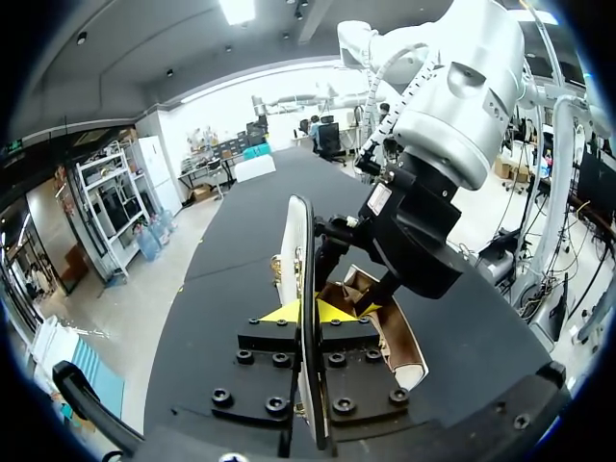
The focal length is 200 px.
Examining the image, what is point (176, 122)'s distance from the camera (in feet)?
13.93

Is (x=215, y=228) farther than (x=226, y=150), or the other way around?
(x=226, y=150)

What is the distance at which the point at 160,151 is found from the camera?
12.362 feet

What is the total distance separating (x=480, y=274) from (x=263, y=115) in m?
1.67

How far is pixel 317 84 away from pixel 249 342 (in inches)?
62.90

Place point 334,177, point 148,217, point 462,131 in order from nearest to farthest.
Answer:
point 462,131 < point 334,177 < point 148,217

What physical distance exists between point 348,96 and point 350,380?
6.684 ft

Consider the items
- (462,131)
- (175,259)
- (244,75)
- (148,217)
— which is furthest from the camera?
(244,75)

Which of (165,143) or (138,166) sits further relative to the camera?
(165,143)

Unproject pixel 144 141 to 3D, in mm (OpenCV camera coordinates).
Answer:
(-3606, -1927, 3117)

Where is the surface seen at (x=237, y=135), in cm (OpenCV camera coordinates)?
(-182.5, -242.7, 466.0)

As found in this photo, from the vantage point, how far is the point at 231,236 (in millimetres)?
691

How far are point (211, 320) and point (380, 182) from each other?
1.335 feet

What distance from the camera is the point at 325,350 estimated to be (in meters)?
0.08

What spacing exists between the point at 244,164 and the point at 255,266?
1202mm

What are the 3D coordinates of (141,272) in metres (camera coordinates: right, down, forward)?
(-2.494, 0.656, 2.239)

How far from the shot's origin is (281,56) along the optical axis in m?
3.60

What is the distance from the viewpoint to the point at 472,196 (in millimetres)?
2033

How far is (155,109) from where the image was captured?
11.301 feet

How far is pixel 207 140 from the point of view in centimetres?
463.2

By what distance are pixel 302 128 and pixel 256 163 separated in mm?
3825

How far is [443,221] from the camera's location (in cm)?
14.4
